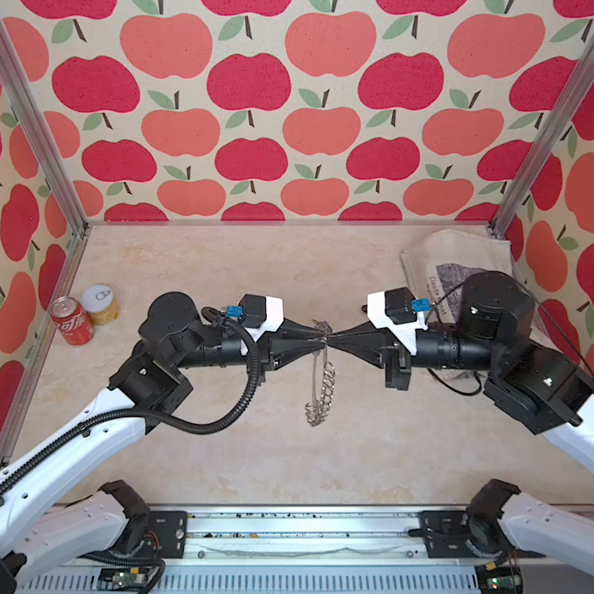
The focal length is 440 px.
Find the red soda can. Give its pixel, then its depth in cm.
(75, 324), 93.1 cm
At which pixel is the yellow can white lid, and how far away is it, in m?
(99, 300), 1.012 m
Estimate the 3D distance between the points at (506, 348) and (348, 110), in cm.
72.8
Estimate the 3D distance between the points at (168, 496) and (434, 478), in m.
0.493
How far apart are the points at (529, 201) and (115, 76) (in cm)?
106.3
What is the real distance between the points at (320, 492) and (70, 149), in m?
0.965
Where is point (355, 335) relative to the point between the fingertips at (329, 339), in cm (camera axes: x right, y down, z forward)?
3.1, -0.9, -2.0
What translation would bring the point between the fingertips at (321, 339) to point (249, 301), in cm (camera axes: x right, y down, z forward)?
-9.7, -5.0, 0.2
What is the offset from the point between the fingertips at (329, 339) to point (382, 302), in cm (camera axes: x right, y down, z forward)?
4.5, -5.8, -9.6
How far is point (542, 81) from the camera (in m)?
0.962
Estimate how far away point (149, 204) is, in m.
1.247
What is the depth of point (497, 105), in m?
1.011
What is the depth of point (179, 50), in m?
0.931
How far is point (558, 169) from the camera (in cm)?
102.5
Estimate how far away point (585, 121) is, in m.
0.953
